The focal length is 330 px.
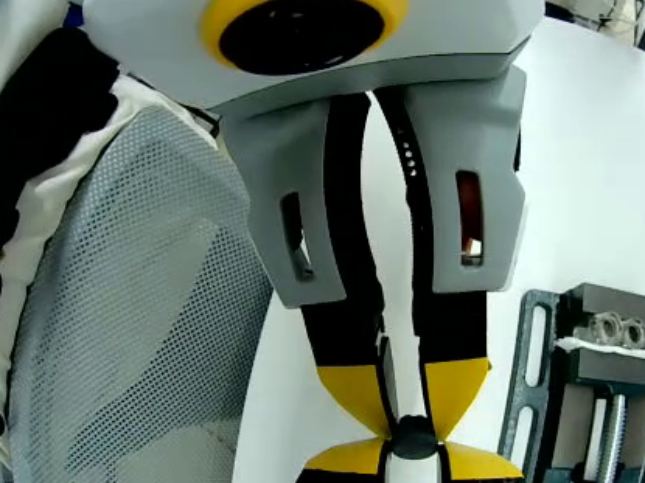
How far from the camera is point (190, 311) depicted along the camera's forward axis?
0.808ft

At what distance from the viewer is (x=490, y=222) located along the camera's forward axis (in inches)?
3.01

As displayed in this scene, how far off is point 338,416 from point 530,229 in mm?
204

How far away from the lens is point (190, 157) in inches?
8.67

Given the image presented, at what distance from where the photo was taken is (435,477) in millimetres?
164

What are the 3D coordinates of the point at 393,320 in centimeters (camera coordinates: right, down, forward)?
(4.9, 5.5, 22.0)

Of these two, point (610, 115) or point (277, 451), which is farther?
point (610, 115)

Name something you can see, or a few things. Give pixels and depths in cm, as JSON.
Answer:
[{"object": "vise", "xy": [597, 426], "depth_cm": 13.5}]

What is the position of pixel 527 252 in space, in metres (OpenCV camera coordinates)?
(0.152, 0.005, 0.212)

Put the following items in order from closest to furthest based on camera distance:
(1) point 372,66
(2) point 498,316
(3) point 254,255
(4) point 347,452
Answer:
(1) point 372,66 < (4) point 347,452 < (2) point 498,316 < (3) point 254,255

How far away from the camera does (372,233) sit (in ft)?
0.836

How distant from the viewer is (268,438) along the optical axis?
20.8 centimetres

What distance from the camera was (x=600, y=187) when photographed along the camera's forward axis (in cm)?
21.6

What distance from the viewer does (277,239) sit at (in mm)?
95

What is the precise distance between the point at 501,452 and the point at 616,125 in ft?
1.173

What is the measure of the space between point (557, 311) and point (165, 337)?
0.292 metres

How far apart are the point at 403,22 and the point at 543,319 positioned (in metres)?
0.222

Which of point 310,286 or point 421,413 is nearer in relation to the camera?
point 310,286
